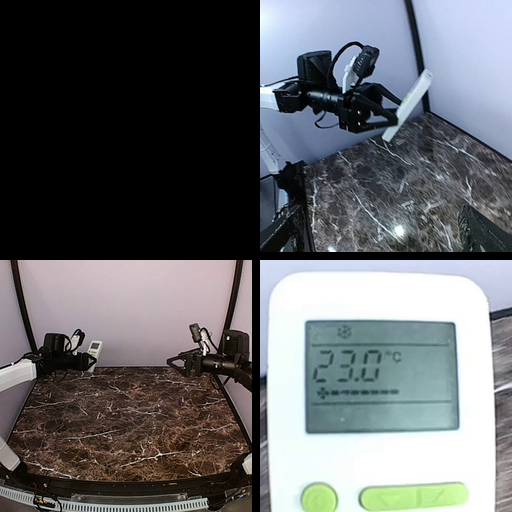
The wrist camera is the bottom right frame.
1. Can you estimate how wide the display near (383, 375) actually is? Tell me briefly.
I'd put it at 0.035 meters.
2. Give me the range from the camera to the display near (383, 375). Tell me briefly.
About 0.085 meters.
